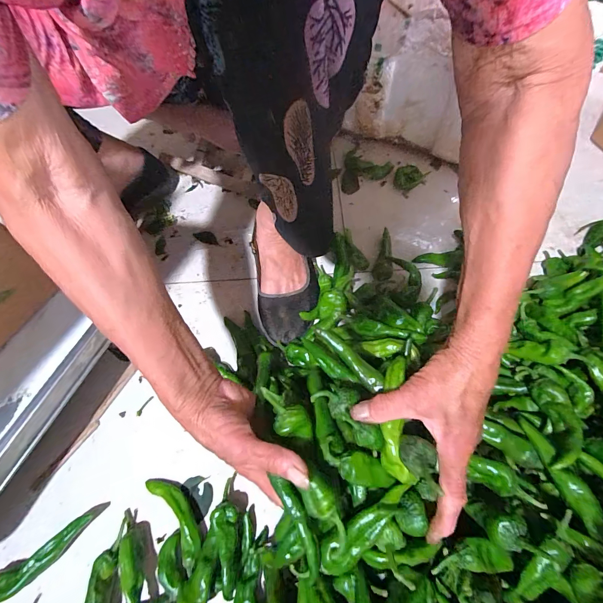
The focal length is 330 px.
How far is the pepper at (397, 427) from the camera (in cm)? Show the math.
Endpoints: (393, 359), (402, 483)
Physical size: about 11.4 cm
Size in the image = sqrt((402 - 393)^2 + (483 - 359)^2) = 124 px
Depth = focal length * physical size / size in the image = 330 * 11.4 / 124 = 30.3 cm
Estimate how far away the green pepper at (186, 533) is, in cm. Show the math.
Endpoints: (147, 480), (191, 572)
Physical size: about 11.7 cm
Size in the image = sqrt((191 - 147)^2 + (572 - 480)^2) = 102 px
Depth = focal length * physical size / size in the image = 330 * 11.7 / 102 = 37.9 cm
